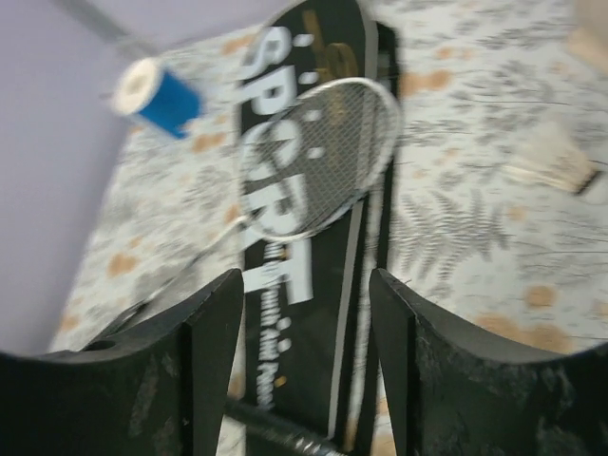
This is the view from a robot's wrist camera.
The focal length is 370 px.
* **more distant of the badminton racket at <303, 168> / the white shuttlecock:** badminton racket
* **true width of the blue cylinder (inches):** 4
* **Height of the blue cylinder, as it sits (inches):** 4
